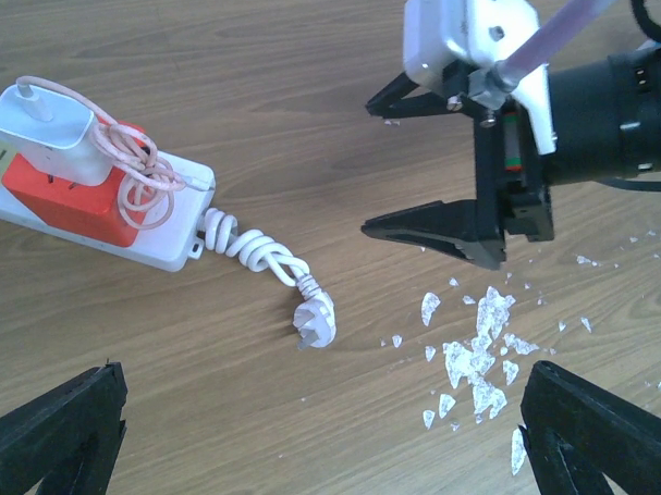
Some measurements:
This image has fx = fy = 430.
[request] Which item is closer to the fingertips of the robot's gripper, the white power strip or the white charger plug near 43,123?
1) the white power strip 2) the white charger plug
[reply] 2
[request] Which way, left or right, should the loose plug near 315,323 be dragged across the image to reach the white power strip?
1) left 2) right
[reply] 1
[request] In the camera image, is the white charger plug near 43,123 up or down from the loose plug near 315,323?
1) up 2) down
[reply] 1
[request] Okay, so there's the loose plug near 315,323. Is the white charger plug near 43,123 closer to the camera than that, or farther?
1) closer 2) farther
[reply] 1
